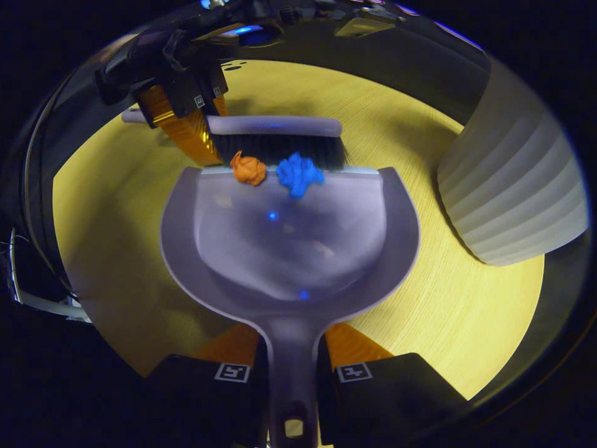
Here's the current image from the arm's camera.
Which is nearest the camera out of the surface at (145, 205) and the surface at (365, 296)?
surface at (365, 296)
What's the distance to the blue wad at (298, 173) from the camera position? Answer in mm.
172
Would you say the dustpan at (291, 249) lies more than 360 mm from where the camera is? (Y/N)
N
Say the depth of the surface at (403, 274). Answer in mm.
112
